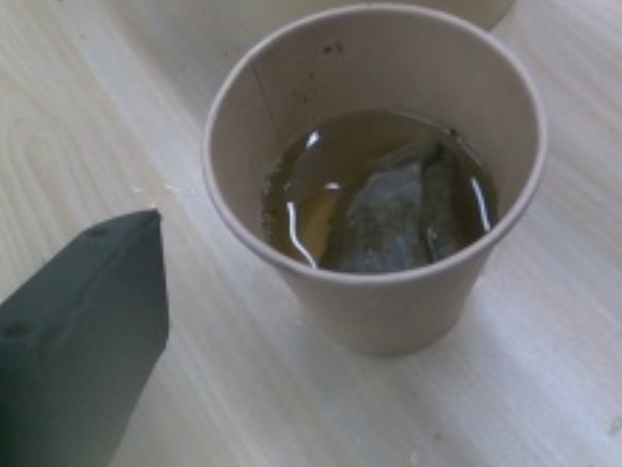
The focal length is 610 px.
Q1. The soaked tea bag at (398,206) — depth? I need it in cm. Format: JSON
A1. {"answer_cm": 15.6}

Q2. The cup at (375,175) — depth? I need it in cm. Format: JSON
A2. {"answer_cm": 16.4}

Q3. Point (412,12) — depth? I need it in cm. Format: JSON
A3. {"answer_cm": 14.3}

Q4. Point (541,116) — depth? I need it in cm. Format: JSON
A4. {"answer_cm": 12.4}

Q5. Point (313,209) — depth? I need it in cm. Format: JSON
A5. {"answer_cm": 16.3}

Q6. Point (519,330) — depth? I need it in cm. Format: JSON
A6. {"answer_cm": 18.6}

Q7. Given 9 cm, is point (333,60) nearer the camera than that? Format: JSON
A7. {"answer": false}

